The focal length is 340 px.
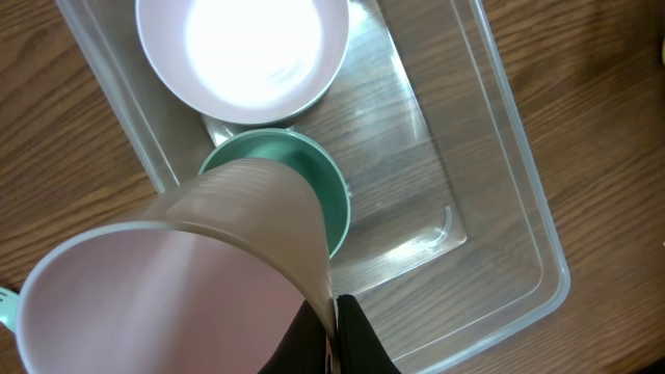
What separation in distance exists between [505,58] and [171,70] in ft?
0.82

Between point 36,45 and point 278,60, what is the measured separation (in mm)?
176

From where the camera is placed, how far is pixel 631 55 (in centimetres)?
28.4

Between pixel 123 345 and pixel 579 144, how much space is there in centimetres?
34.7

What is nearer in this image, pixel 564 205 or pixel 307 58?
pixel 307 58

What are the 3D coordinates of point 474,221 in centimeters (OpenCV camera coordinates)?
(12.1, 2.9, 28.9)

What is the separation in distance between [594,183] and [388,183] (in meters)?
0.19

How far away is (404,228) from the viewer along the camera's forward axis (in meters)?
0.28

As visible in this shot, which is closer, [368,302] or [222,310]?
[222,310]

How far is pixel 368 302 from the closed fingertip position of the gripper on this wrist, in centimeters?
21.0

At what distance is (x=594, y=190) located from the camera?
298 millimetres

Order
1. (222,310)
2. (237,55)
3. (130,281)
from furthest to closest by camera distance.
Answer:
(237,55) → (222,310) → (130,281)

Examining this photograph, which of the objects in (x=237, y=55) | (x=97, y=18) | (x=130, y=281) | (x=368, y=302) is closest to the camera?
(x=130, y=281)

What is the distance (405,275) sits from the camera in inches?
11.48

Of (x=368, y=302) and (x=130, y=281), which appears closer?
(x=130, y=281)

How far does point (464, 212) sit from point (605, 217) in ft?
0.45

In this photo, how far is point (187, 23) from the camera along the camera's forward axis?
0.706 ft

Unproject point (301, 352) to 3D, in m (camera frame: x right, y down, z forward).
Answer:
(-0.006, 0.030, 0.062)

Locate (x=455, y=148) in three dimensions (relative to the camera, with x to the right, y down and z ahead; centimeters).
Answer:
(10.0, -3.3, 27.6)

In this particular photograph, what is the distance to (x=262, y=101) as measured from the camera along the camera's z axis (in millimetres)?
233

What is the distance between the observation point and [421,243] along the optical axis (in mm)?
289

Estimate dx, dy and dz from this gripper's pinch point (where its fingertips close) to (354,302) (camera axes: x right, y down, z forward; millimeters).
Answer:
(6, -5, -10)

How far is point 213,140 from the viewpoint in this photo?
260 mm

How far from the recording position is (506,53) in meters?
0.27

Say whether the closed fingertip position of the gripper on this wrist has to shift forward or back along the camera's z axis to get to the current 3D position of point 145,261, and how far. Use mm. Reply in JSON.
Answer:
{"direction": "forward", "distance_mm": 23}

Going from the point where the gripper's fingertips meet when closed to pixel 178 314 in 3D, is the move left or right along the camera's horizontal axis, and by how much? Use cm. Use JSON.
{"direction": "left", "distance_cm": 5.6}
